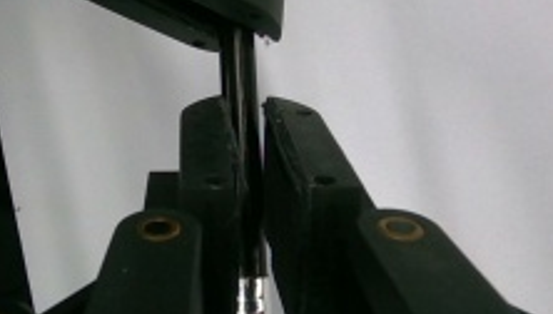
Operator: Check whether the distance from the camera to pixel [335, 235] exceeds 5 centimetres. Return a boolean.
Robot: True
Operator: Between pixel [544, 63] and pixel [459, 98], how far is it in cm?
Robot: 2.6 centimetres.
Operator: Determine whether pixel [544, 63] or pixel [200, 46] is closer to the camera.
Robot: Pixel [200, 46].
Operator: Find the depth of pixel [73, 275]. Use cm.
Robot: 19.0 centimetres.
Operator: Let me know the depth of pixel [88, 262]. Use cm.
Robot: 19.0 centimetres.
